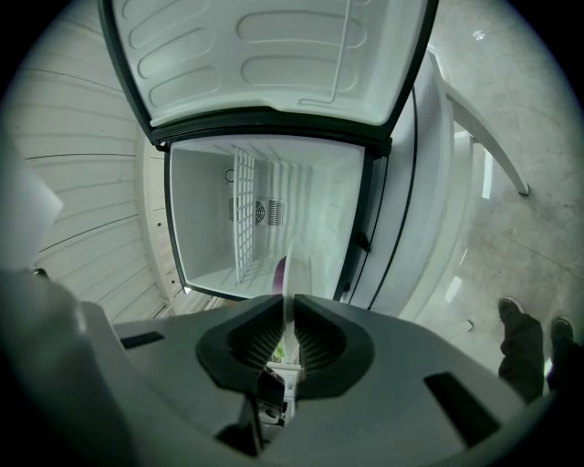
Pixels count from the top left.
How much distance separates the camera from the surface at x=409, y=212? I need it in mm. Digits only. 172
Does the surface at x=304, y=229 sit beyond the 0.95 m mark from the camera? Nope.
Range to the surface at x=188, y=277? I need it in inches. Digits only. 13
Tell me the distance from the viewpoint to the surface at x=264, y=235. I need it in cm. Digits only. 51
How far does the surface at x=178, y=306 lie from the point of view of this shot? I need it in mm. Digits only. 1847
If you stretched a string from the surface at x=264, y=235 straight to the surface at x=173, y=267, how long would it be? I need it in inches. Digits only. 98
